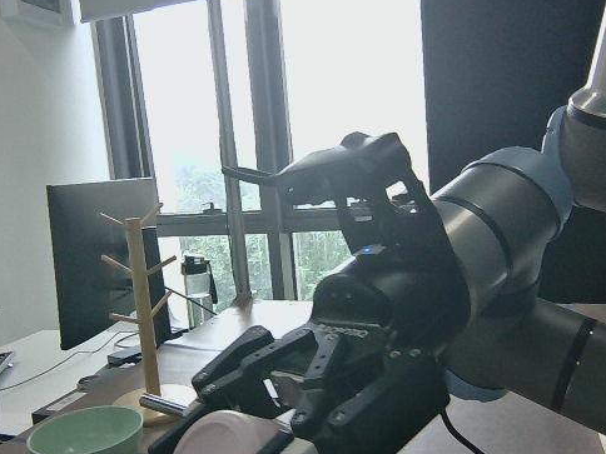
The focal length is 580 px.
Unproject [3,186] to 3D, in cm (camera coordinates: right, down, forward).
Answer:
(-125.7, -16.8, 243.1)

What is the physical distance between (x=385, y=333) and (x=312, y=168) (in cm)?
9.5

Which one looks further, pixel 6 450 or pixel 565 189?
pixel 6 450

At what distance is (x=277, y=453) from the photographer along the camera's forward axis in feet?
0.74

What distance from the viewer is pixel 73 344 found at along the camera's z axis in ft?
3.68

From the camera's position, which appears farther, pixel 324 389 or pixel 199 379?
pixel 199 379

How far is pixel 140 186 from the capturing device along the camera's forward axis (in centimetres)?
143.9

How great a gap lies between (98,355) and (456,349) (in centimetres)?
126.3

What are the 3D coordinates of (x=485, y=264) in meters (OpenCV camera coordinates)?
(0.105, 0.022, 0.336)

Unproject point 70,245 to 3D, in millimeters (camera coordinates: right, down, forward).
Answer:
(-452, 37, 1128)

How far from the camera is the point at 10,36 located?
2518 mm

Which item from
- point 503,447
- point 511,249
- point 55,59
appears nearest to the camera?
point 511,249

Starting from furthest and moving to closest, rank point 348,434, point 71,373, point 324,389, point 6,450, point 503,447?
point 71,373 → point 6,450 → point 503,447 → point 324,389 → point 348,434

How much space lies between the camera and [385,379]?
236mm

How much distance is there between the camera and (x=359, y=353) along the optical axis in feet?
0.87

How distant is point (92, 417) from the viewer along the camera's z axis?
29.34 inches

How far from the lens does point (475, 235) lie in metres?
0.34

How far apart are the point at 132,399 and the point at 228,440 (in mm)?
703

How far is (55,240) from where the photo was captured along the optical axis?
1.09 m

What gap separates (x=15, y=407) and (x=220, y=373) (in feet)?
3.44

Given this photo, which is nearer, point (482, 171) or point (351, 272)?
point (351, 272)

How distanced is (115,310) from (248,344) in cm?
104.7

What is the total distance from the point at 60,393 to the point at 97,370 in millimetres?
129
